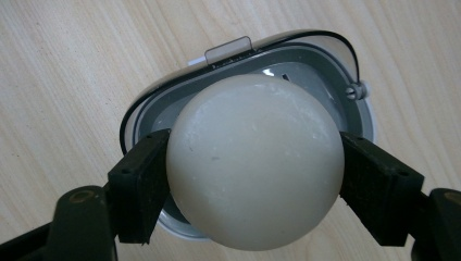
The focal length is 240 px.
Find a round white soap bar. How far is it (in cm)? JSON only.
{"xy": [254, 154], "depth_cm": 7.8}
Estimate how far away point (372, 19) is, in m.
0.170
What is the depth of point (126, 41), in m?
0.158
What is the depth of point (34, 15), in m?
0.153
